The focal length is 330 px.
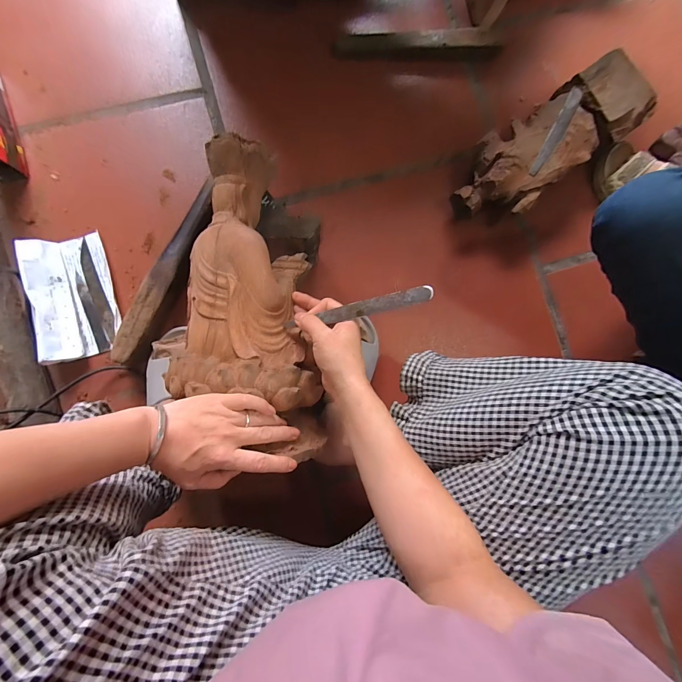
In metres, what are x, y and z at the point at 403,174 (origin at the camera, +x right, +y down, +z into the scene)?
(0.124, -0.330, 0.649)

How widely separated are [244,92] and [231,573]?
79.4 centimetres

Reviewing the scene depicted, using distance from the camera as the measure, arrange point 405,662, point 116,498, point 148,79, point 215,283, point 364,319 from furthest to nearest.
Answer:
point 148,79 → point 364,319 → point 215,283 → point 116,498 → point 405,662

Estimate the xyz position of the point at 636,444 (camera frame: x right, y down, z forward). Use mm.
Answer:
(240, 84, 266)

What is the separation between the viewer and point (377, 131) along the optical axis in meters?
0.664

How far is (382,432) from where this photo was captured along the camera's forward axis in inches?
13.35

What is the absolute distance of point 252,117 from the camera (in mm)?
644

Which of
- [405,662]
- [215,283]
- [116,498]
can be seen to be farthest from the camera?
[215,283]

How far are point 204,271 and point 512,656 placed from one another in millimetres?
439

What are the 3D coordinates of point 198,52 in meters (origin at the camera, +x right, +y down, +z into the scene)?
(-0.282, -0.571, 0.647)

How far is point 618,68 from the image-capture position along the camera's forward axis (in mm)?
561

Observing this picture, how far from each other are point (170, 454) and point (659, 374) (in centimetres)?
45.4

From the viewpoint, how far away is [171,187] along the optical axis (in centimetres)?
61.1

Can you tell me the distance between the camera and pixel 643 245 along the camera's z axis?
13.83 inches

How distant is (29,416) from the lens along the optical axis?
0.498 m

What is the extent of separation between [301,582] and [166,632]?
0.146m

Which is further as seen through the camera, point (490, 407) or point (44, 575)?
point (490, 407)

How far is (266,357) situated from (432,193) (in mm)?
471

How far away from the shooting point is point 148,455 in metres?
0.308

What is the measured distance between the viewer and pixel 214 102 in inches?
25.28

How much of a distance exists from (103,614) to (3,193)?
747 millimetres

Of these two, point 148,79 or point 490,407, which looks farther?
point 148,79

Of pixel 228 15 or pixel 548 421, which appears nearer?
pixel 548 421
